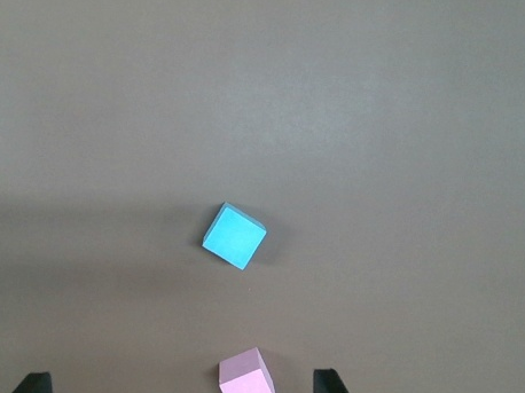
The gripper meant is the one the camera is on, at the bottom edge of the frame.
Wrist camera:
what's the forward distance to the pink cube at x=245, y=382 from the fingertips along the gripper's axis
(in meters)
Around 0.393 m
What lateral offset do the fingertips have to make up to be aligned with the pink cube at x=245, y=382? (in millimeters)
57 mm to the right
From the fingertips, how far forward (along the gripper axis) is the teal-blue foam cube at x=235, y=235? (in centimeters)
Around 39.4 cm
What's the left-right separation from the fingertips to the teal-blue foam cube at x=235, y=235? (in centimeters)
4.2 cm to the right
